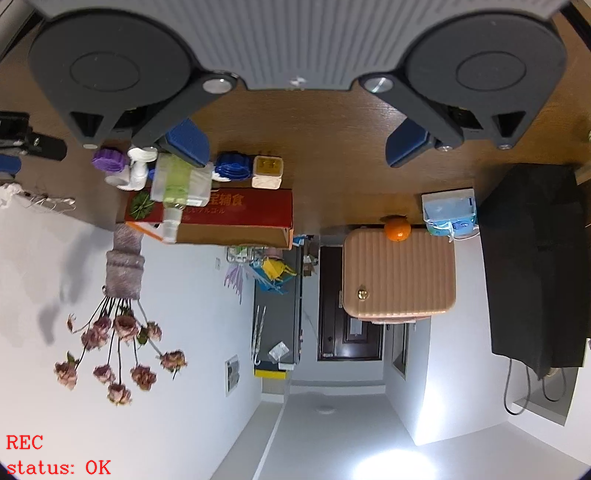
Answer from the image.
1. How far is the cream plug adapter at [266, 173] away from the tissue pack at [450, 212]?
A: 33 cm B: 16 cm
A
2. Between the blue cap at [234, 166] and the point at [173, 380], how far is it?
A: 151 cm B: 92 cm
A
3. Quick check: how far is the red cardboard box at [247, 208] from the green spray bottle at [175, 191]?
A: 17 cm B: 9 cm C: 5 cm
A
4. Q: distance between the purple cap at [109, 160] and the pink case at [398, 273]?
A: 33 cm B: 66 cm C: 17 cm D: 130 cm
B
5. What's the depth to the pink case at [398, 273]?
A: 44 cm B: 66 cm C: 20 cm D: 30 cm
B
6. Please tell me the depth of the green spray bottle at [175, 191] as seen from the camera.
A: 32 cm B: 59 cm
A
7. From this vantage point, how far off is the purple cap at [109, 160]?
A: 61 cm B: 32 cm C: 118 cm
B
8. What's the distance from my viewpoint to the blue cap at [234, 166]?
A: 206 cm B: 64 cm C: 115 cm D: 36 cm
D
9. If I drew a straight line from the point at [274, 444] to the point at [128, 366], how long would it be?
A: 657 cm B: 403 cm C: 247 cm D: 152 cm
C
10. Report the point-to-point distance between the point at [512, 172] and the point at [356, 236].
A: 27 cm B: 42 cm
B
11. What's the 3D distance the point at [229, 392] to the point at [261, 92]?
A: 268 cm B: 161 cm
A
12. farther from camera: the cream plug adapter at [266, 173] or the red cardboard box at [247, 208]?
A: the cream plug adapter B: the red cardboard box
B
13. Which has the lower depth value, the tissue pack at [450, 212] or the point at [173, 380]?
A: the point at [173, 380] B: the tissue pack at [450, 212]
B
